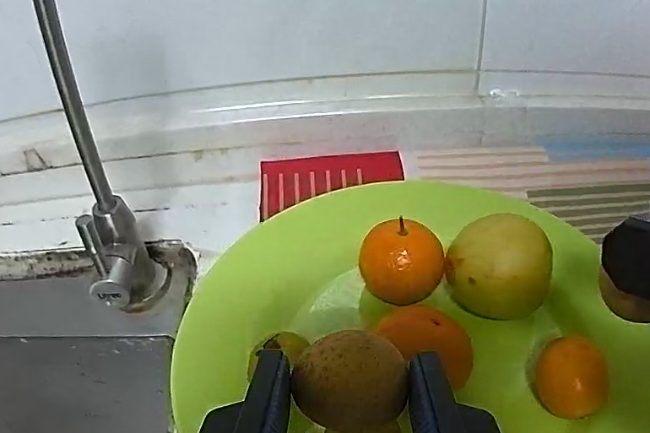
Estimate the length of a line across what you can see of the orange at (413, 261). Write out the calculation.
Actual size: about 3.9 cm
Edge pixels: (359, 261), (443, 261)
Size in the image = 443 - 359 = 84 px
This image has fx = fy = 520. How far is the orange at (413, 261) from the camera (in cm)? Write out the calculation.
Depth = focal length * actual size / size in the image = 520 * 3.9 / 84 = 24.1 cm
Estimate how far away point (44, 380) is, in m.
0.243
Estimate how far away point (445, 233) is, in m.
0.271
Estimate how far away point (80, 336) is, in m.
0.263
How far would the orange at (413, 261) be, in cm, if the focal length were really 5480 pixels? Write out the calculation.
Depth = focal length * actual size / size in the image = 5480 * 3.9 / 84 = 254.4 cm
